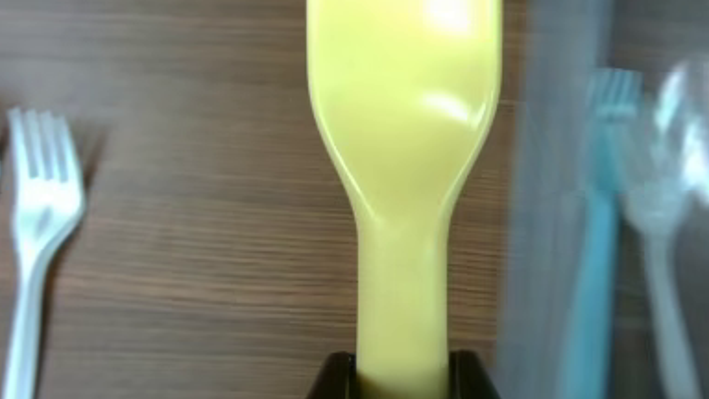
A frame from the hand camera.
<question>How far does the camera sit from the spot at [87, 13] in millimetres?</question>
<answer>Approximately 264 millimeters.</answer>
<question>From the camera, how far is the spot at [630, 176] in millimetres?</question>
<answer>Around 263 millimeters.</answer>
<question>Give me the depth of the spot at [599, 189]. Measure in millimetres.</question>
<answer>Close to 264 millimeters.</answer>
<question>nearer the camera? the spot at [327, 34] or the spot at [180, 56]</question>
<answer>That's the spot at [327, 34].</answer>
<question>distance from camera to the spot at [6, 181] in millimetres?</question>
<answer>The camera is 270 millimeters from the spot at [6, 181].</answer>
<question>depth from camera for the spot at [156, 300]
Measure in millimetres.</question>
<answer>Roughly 272 millimeters.</answer>
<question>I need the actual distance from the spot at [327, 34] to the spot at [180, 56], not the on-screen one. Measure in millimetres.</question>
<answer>roughly 170 millimeters</answer>
